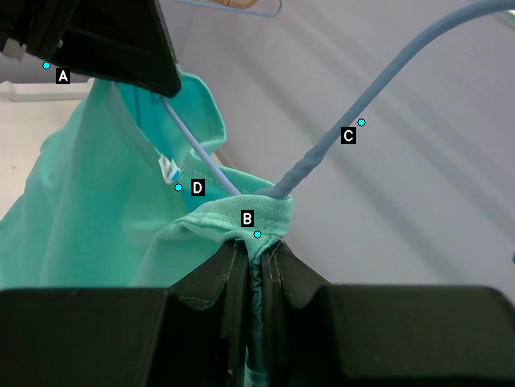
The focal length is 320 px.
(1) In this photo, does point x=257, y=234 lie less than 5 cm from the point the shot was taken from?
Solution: No.
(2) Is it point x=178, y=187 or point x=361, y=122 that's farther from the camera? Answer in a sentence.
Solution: Point x=361, y=122 is the farther one.
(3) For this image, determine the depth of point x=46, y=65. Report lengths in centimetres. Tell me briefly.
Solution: Depth: 68.5 cm.
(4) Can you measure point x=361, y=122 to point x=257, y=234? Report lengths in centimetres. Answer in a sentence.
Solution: It comes to 50.9 cm.
